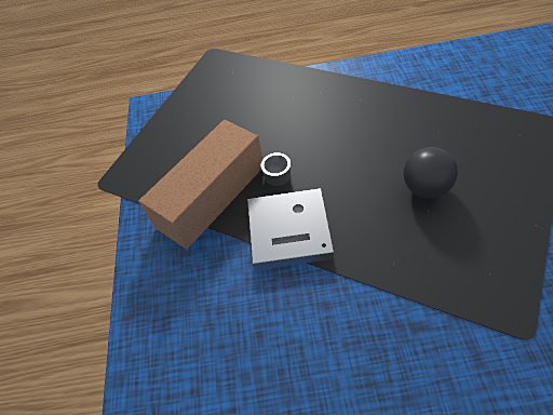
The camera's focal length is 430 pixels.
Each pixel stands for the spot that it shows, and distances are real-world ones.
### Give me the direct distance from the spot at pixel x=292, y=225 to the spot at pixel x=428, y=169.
about 0.16 meters

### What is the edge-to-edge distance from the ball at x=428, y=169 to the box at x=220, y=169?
about 0.17 meters

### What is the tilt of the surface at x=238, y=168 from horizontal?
about 90°

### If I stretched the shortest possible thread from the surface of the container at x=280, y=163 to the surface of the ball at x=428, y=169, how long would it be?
about 0.13 meters

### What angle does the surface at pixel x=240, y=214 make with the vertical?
about 90°

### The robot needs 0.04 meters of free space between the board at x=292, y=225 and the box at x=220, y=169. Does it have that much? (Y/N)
N

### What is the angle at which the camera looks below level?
about 55°

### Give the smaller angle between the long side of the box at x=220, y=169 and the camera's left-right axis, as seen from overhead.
about 53°

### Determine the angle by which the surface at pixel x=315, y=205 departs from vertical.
about 90°

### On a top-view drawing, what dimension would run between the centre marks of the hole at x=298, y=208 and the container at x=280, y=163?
about 0.07 meters

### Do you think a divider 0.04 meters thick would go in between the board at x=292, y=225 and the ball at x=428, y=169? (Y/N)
Y

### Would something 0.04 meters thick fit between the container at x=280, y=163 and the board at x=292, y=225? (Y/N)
N

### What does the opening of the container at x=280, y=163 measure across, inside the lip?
about 0.03 meters

